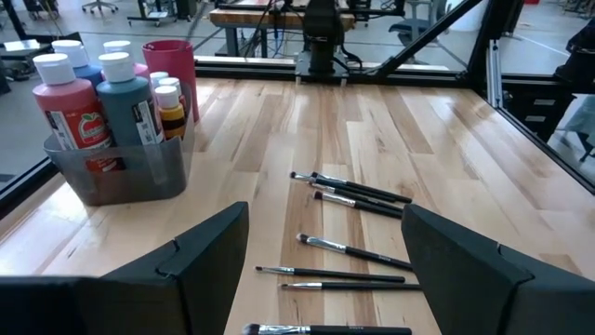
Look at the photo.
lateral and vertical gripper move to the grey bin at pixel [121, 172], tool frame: left by 21.2 cm, then down by 6.2 cm
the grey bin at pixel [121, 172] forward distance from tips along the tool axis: 21.9 cm
